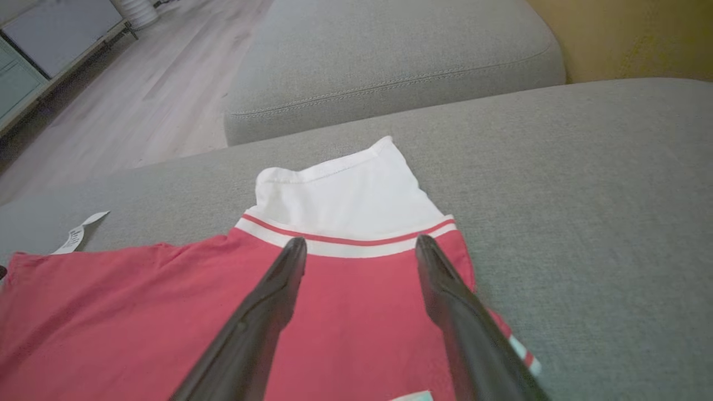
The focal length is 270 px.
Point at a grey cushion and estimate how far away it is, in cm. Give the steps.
Location: (350, 60)
Opposite edges: (236, 76), (540, 19)
Span in the image = sqrt((540 - 236)**2 + (76 - 19)**2) = 309 px
Actual span ~ 50.3 cm
Depth = focal length * actual span / span in the image = 270 * 50.3 / 309 = 44.0 cm
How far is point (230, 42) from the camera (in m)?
1.61
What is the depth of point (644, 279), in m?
0.15
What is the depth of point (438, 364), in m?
0.13
